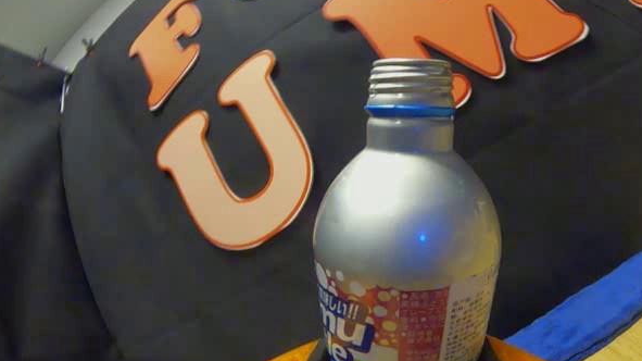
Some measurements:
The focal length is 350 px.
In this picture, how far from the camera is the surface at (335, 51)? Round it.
It's roughly 43 cm from the lens.

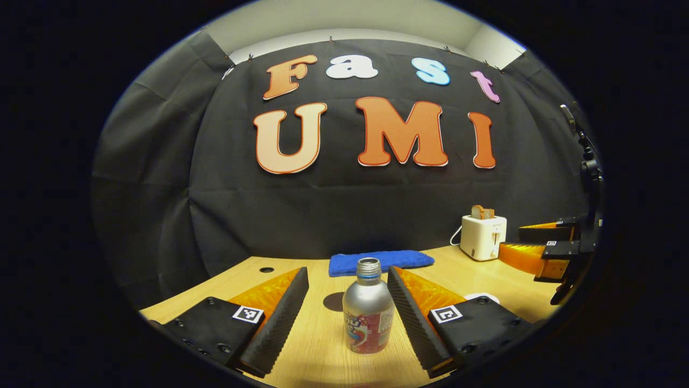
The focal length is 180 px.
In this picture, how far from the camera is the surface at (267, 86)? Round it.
It's roughly 46 cm from the lens.

